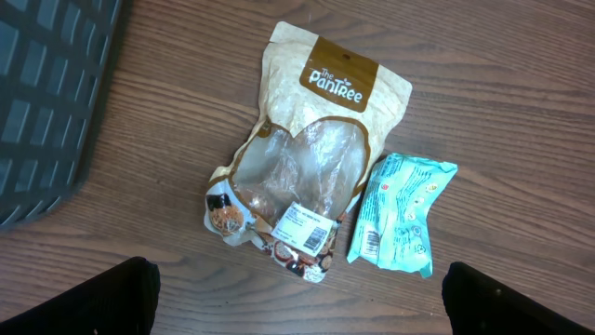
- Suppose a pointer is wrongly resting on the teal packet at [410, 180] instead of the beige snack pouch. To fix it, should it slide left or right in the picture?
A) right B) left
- B)
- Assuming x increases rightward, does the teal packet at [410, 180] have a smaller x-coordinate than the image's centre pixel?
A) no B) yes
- A)
